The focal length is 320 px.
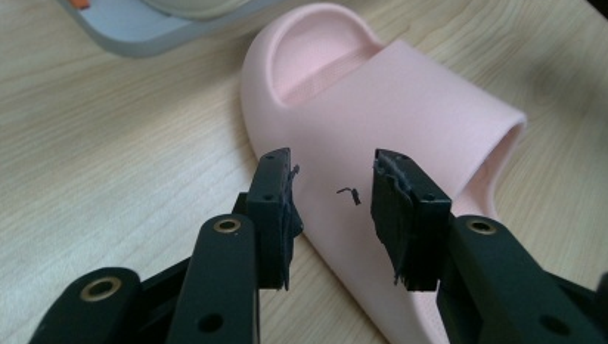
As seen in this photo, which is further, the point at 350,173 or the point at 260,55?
the point at 260,55

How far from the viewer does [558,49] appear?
35.3 centimetres

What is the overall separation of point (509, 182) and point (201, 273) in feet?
0.826

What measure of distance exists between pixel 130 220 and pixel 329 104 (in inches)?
4.13

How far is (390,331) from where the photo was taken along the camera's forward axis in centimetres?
14.8

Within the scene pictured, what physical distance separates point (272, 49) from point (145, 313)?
133 mm

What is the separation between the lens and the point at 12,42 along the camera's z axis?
0.157 metres

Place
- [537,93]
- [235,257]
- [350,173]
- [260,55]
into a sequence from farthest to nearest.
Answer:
[537,93] → [260,55] → [350,173] → [235,257]

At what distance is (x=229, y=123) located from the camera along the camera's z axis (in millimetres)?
180

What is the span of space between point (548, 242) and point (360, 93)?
19.1 cm

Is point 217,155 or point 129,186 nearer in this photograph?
point 129,186

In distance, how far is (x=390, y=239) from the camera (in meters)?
0.091

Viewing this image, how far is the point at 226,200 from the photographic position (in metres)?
0.163

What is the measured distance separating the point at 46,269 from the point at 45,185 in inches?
1.44

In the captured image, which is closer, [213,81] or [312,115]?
[312,115]

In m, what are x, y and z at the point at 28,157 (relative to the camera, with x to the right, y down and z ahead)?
(-0.122, -0.007, 0.140)

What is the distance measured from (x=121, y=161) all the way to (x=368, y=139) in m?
0.116

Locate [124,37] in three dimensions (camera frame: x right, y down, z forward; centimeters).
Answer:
(-9.5, -7.1, 16.7)

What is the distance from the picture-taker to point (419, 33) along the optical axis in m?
0.276

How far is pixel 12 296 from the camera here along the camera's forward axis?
0.395 ft

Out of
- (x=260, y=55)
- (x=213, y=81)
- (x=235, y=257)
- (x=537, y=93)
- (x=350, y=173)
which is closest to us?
(x=235, y=257)

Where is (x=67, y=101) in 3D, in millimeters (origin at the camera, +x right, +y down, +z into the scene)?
(-116, -35, 155)

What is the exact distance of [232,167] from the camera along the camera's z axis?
0.170 meters
